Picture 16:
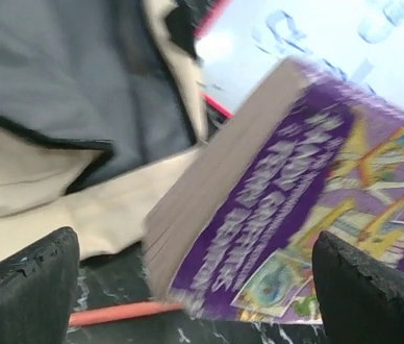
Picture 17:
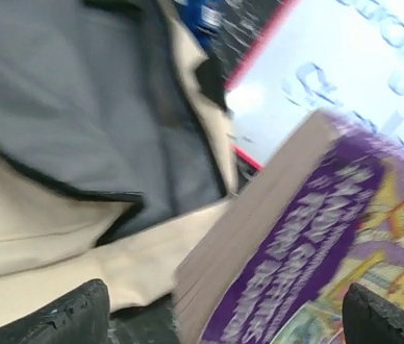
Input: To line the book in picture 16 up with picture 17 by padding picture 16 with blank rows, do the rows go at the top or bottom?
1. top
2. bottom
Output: 1
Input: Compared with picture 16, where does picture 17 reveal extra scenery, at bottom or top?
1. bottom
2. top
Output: 2
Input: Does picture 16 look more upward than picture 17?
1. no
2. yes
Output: 1
